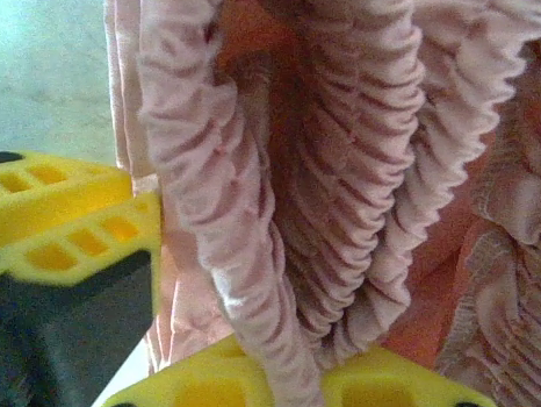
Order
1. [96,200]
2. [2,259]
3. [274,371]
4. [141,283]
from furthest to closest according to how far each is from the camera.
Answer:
1. [96,200]
2. [141,283]
3. [2,259]
4. [274,371]

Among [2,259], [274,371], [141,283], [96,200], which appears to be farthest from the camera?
[96,200]

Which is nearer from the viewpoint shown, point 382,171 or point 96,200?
point 382,171

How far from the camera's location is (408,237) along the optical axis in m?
0.07

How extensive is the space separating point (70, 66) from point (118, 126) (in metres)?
0.03

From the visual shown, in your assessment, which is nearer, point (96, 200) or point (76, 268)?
point (76, 268)

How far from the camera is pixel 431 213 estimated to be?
2.68 inches

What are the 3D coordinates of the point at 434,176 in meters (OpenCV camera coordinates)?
(0.024, -0.004, 0.067)

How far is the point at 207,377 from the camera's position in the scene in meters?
0.07

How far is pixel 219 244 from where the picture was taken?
0.06m

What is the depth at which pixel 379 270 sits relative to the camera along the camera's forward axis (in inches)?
2.81

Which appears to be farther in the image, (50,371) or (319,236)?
(50,371)

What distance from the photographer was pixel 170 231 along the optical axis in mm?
150

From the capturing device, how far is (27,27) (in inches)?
5.83

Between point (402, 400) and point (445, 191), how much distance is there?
33 mm

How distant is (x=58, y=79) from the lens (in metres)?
0.16

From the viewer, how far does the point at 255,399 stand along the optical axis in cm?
6.7

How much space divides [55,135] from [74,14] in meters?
0.04

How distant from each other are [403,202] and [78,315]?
0.258 ft

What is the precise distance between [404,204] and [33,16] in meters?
0.14

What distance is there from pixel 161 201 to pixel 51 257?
46 millimetres

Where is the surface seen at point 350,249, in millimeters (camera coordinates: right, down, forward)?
(12, 7, 70)

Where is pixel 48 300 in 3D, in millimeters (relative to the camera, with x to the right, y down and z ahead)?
(-49, 21, 103)
